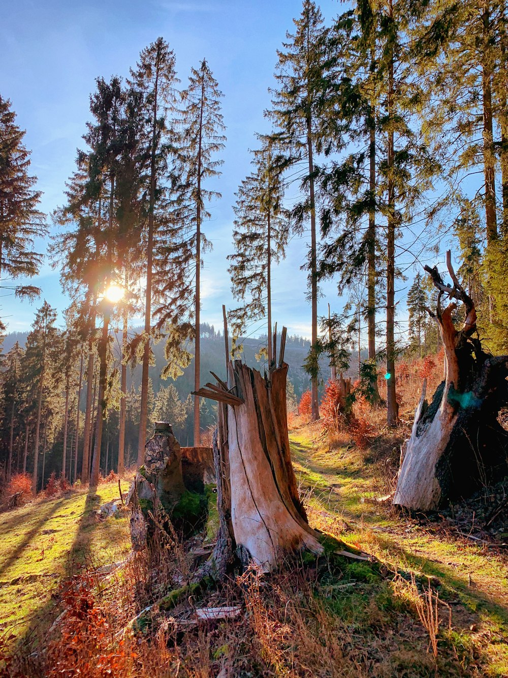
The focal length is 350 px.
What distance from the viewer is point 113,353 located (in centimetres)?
1510

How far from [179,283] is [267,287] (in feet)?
21.9

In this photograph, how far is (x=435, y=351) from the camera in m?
34.0

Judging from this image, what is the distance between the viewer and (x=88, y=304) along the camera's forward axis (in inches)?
573

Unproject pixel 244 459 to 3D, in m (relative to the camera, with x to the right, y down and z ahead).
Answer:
(-0.10, 1.33, 3.83)

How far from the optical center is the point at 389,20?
7578mm

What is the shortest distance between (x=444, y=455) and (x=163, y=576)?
4197 millimetres

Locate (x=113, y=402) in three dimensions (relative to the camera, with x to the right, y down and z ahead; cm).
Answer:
(-557, 249, 1370)

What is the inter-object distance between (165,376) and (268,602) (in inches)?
479

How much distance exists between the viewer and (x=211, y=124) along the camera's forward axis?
15281 mm

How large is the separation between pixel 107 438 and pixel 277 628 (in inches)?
1967

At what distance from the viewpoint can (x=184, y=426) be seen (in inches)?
2771

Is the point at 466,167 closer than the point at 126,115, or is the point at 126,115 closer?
the point at 466,167

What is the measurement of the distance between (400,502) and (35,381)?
3077 cm

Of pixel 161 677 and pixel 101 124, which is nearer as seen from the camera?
pixel 161 677

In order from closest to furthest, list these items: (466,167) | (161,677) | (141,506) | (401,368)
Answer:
(161,677)
(141,506)
(466,167)
(401,368)

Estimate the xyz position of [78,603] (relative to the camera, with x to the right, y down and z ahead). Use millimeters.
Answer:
(-1579, 2382, 3123)

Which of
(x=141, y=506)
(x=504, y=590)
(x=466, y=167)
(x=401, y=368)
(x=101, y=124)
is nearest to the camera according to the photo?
(x=504, y=590)

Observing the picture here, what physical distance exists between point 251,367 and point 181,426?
62.8 metres

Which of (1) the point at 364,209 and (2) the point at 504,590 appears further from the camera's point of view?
(1) the point at 364,209

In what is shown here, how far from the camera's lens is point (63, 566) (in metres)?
6.30

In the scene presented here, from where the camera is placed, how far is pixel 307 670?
2.21m

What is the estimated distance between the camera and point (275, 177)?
1484cm
